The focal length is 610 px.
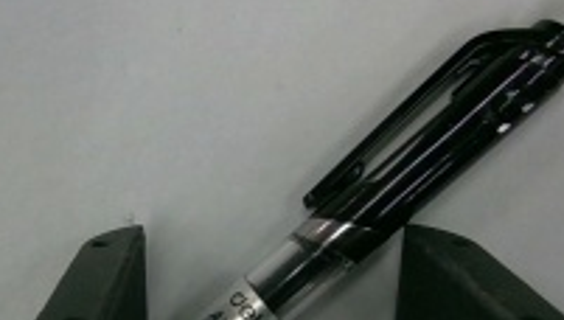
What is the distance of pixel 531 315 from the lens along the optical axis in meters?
0.069

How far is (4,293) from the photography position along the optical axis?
10.3 cm

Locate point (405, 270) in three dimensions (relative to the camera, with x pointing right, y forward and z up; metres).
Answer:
(0.020, 0.099, -0.018)

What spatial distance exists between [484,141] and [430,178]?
0.034ft

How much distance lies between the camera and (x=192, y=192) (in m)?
0.106

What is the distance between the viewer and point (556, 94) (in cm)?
11.1

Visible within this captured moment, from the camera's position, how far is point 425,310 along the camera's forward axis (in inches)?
3.36

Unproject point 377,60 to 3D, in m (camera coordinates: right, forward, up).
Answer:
(0.016, 0.110, 0.017)

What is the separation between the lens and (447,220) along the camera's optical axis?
10.9 centimetres

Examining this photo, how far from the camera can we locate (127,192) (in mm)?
106

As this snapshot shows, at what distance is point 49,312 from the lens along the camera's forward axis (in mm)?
67

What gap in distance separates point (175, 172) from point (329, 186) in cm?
2.7

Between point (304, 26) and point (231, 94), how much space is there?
17 millimetres

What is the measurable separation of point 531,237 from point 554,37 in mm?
33

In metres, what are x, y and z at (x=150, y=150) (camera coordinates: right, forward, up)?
(-0.023, 0.106, 0.002)

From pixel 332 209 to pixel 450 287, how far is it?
2.9 cm

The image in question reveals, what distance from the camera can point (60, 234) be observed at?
104 mm
